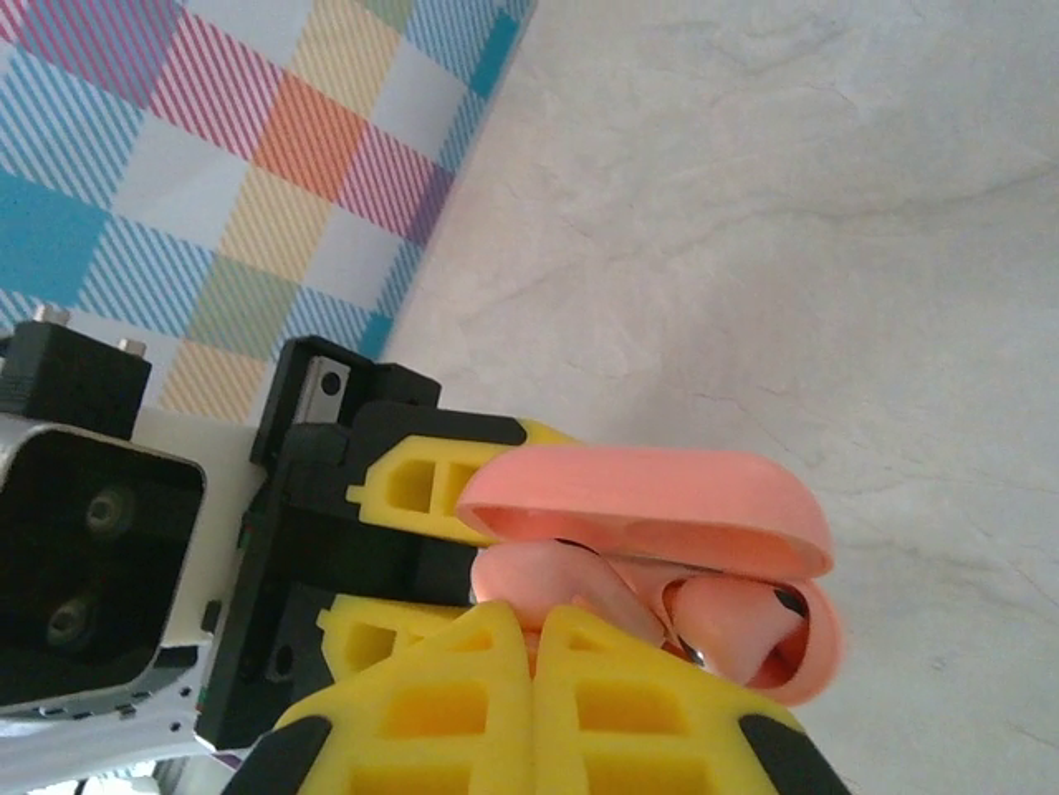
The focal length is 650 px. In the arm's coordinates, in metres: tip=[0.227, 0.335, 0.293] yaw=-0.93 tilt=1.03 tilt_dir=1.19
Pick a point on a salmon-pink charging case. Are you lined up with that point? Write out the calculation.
Salmon-pink charging case: pixel (689, 520)
Going straight down, the gripper lands at: (940, 640)
Error right in the image ≈ 0.025 m (measured in the arm's xy plane; from this camera angle, the point appears left of the landing spot)
Error up in the image ≈ 0.015 m
Image right, in the arm's axes = (cos(yaw), sin(yaw)) = (cos(-0.93), sin(-0.93)) = (0.598, -0.802)
Image up, in the arm's axes = (-sin(yaw), cos(yaw)) = (0.802, 0.598)
Move = error right × image right + error up × image up = 0.025 × (0.598, -0.802) + 0.015 × (0.802, 0.598) = (0.027, -0.011) m
Target = tip + move = (0.227, 0.335) + (0.027, -0.011) = (0.254, 0.324) m
Length of the move = √(0.027² + (-0.011)²) = 0.029 m
Lined up (within 0.02 m)? 0.029 ≥ 0.02, so no
